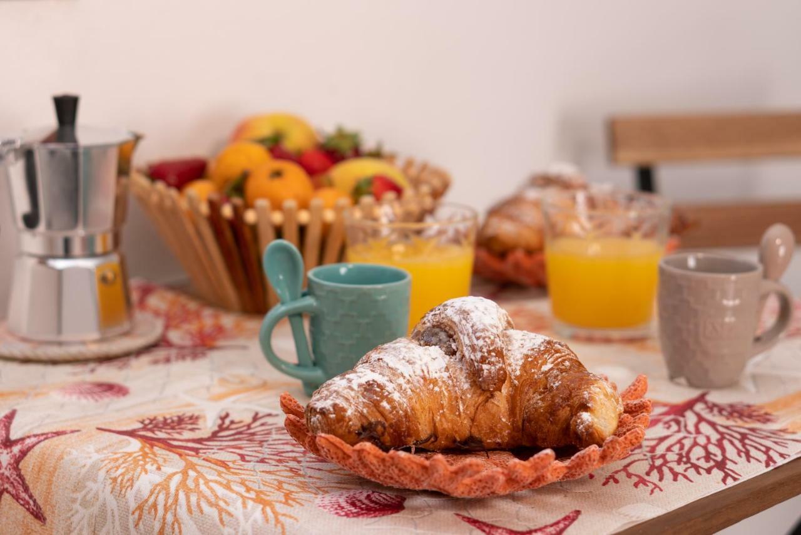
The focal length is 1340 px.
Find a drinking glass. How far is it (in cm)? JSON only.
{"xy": [603, 260], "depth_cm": 89.1}
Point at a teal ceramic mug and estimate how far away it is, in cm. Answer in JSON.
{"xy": [332, 312], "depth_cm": 74.4}
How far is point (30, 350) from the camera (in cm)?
82.6
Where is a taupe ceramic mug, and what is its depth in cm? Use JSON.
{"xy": [714, 317], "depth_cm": 77.3}
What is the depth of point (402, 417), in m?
0.636
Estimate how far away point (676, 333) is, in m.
0.790
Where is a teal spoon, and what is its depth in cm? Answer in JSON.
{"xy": [288, 288], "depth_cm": 75.4}
